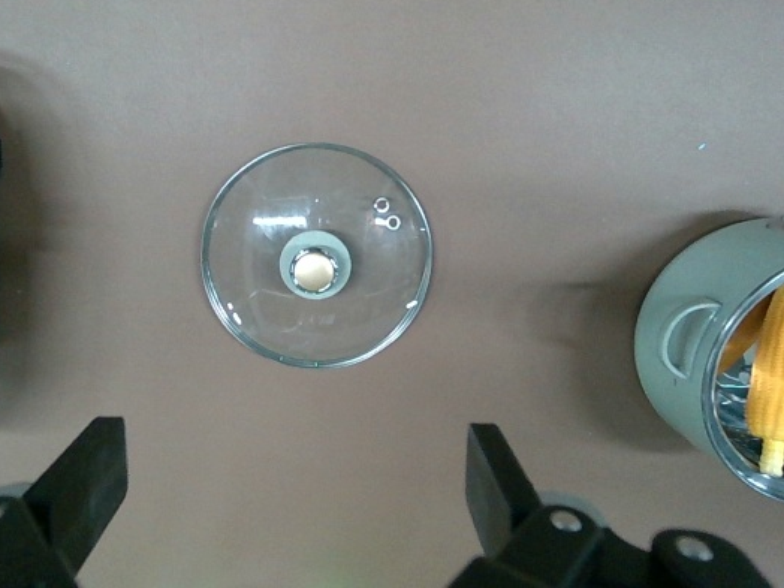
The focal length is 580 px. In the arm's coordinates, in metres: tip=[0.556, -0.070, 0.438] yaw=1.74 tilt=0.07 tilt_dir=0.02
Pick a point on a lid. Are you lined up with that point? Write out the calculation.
Lid: at (314, 253)
Spot straight below the gripper: (327, 232)
Offset right in the image ≈ -0.012 m
Offset up in the image ≈ -0.017 m
Image right, in the arm's axes = (cos(yaw), sin(yaw)) = (cos(1.74), sin(1.74)) = (-0.168, 0.986)
Image up, in the arm's axes = (-sin(yaw), cos(yaw)) = (-0.986, -0.168)
Move = offset right · image right + offset up · image up = -0.012 · (-0.168, 0.986) + (-0.017) · (-0.986, -0.168) = (0.019, -0.009) m
New position = tip + move = (0.556, -0.070) + (0.019, -0.009) = (0.575, -0.079) m
Distance to move = √(0.019² + (-0.009)²) = 0.021 m
Lined up (within 0.02 m)? 0.021 ≥ 0.02, so no
